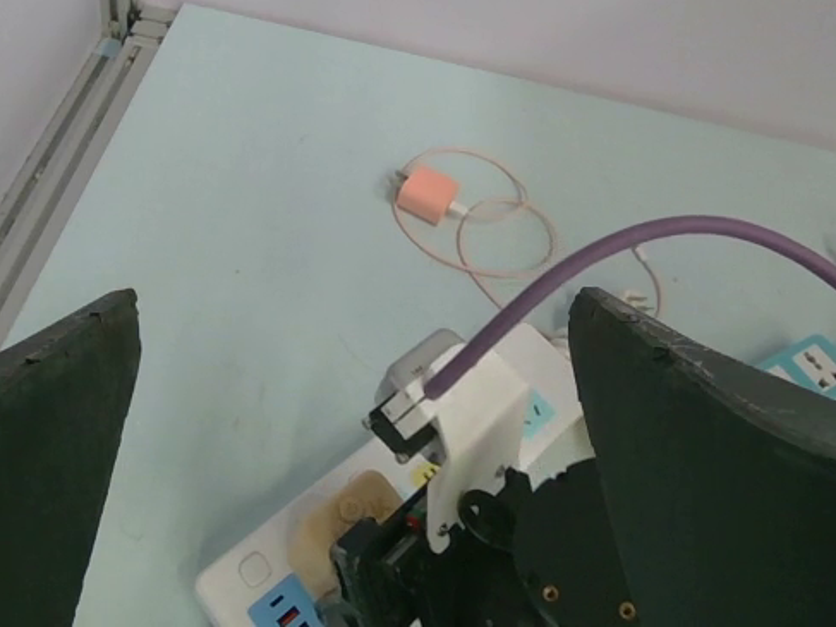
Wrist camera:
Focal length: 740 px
How far am I from the white power strip, measured at the fingertips? (in centimetres)
32.9 cm

